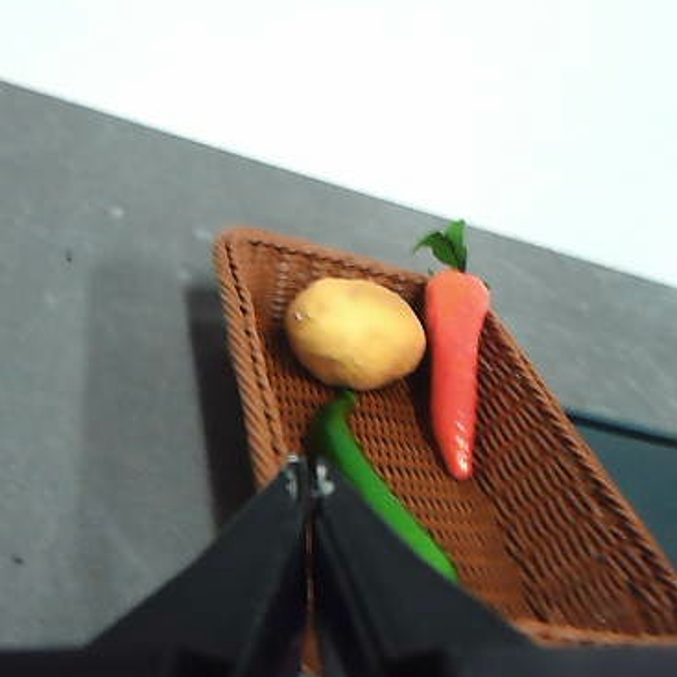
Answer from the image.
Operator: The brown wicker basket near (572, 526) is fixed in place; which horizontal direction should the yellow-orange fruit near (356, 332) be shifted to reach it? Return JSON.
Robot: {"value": "right"}
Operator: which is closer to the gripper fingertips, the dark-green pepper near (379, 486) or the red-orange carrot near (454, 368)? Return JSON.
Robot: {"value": "dark-green pepper"}
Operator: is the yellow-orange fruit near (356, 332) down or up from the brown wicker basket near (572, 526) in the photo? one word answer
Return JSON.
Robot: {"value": "up"}
